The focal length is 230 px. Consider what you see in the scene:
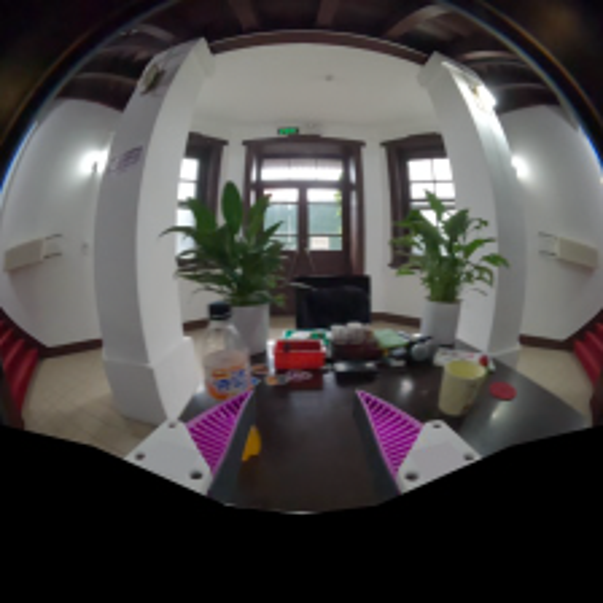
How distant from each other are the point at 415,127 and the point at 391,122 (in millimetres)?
413

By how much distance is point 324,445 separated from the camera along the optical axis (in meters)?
0.335

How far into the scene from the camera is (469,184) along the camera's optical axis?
114.6cm

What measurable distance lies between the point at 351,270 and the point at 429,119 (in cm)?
297.2

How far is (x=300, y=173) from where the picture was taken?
12.079 ft

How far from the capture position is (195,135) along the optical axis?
260.6 centimetres

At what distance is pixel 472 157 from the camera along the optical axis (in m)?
1.026

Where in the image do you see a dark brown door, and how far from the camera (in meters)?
(302, 203), 3.789 meters

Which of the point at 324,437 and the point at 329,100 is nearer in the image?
the point at 324,437

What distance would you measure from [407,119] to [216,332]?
4.056 m

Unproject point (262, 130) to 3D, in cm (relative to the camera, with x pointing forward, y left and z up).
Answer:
(312.4, 67.7, 283.2)

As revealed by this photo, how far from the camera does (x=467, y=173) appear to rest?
1140 millimetres

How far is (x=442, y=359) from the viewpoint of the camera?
617mm

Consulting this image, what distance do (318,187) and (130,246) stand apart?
11.224 feet

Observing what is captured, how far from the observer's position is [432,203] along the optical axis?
0.755 meters

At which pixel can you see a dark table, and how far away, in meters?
[310,445], 0.336 meters

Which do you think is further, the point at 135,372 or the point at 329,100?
the point at 329,100

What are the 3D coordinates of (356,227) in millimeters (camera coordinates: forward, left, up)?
(3522, -845, 1145)

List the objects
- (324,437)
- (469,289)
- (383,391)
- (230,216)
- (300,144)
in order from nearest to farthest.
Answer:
(324,437)
(383,391)
(230,216)
(469,289)
(300,144)
